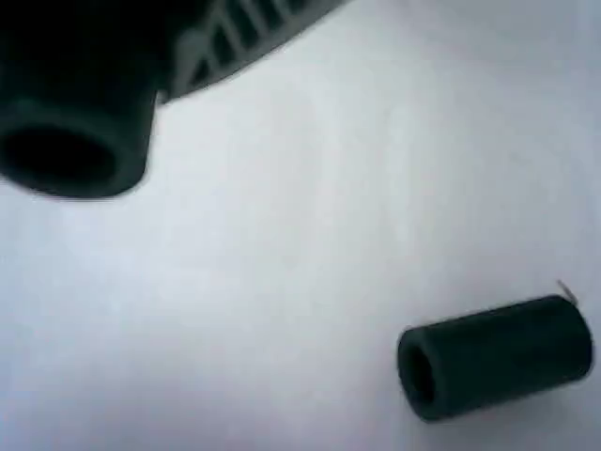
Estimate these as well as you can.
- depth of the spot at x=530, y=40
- 17.3 centimeters
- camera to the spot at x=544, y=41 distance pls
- 17.3 centimeters
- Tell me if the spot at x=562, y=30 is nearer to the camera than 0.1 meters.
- no
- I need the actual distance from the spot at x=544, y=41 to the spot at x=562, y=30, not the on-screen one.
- 0.8 centimeters
